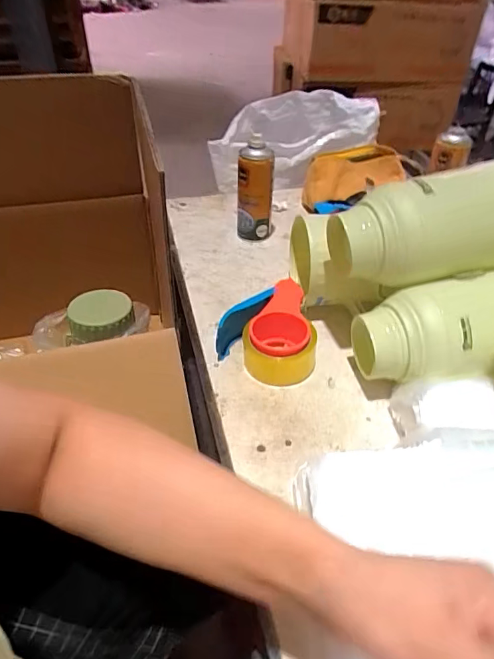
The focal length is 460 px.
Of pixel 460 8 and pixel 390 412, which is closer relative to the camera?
pixel 390 412

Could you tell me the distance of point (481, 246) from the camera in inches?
21.54

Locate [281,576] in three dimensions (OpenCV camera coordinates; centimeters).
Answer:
(2.0, 14.2, 26.4)

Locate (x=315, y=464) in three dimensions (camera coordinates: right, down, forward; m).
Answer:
(0.068, 0.135, 0.460)

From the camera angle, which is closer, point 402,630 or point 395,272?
point 402,630

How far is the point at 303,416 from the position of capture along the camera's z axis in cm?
55.6

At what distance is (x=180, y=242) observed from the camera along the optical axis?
861 mm

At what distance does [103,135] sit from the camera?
2.989 ft

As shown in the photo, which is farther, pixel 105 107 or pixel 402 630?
pixel 105 107

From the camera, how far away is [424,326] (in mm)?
538

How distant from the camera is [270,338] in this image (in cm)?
60.5

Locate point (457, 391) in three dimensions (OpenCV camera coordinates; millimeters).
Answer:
(236, 70, 514)

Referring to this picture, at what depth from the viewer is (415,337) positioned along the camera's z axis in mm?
541

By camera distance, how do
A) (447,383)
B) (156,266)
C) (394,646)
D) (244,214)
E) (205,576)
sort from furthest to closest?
(156,266) → (244,214) → (447,383) → (205,576) → (394,646)

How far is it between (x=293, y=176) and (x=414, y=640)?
3.165 ft

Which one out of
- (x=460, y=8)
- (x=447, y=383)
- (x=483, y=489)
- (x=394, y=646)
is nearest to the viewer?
(x=394, y=646)

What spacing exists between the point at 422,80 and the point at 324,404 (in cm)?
196.4

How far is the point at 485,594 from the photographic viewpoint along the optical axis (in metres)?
0.226

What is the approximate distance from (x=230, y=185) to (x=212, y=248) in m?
0.265

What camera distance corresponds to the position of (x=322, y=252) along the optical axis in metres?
0.648

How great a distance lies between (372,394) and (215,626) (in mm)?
409

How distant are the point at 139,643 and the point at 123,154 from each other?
0.850m

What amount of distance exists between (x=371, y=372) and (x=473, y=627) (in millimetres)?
346
